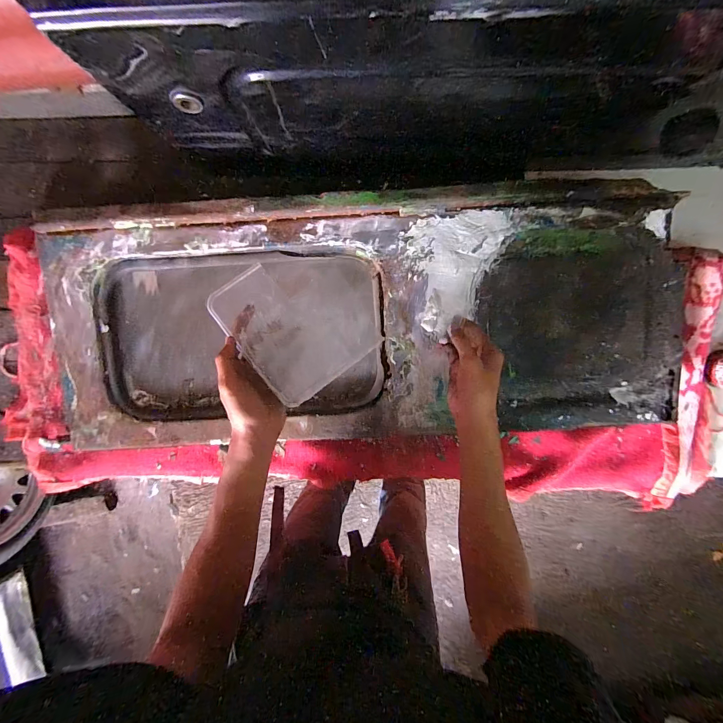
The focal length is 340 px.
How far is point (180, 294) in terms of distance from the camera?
55.7 centimetres

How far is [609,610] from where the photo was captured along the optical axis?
1.32 meters

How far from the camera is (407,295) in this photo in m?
0.54

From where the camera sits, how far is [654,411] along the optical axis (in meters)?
0.54

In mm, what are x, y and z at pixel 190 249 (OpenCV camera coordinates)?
(-265, -174, 529)

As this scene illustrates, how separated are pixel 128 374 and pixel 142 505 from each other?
3.845ft

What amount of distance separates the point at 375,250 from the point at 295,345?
8.30 inches

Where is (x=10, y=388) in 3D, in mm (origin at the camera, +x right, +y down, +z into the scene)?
(-663, 51, 645)

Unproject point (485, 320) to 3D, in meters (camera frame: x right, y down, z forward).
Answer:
(0.199, -0.067, 0.548)

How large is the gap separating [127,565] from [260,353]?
160.0 cm

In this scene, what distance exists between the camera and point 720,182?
22.95 inches

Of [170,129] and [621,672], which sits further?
[621,672]

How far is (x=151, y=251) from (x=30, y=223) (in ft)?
0.56

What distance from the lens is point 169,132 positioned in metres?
0.43

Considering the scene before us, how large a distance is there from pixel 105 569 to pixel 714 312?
209.8 centimetres

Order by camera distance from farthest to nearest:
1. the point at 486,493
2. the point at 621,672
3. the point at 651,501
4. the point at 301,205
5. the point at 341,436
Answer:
the point at 621,672
the point at 651,501
the point at 341,436
the point at 301,205
the point at 486,493

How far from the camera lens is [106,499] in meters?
1.41

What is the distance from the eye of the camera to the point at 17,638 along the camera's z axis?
1.21 m

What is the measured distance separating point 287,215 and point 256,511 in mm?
416

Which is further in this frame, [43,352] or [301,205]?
[43,352]

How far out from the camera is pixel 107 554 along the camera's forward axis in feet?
4.68

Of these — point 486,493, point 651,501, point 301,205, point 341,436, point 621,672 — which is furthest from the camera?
point 621,672

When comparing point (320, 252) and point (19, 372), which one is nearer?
point (320, 252)
